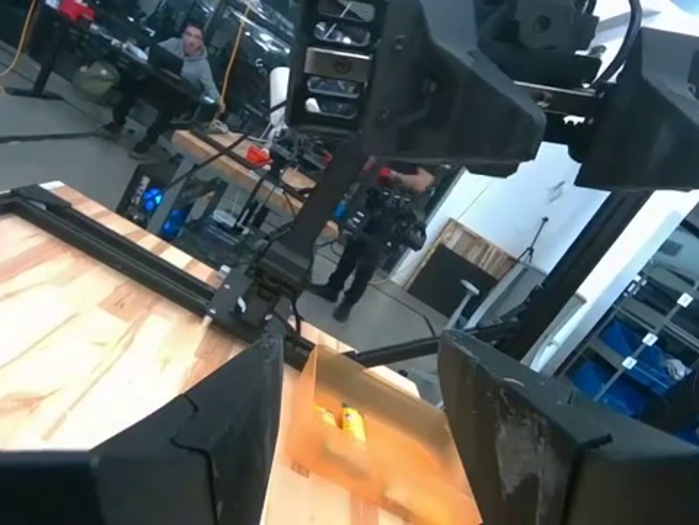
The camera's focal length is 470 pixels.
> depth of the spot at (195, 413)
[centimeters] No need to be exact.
Its depth is about 6 cm.
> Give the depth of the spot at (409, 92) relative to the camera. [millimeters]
Close to 178 mm.
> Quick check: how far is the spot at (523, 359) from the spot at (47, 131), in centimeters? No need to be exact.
They're about 384 cm apart.
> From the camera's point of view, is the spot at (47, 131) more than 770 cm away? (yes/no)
No
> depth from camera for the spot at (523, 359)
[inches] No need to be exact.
Its depth is about 28 in.
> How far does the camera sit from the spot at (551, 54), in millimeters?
200 mm, roughly.
